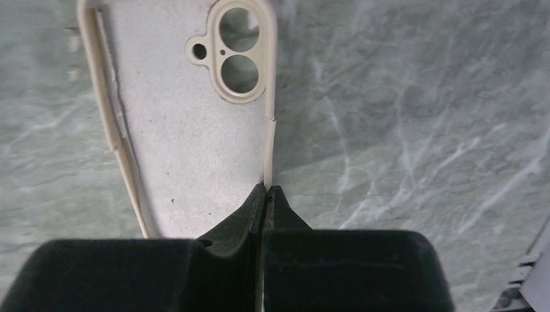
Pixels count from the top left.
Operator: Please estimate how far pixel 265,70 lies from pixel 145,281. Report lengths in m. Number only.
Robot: 0.114
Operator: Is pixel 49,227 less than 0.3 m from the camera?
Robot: Yes
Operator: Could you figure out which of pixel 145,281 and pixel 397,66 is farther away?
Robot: pixel 397,66
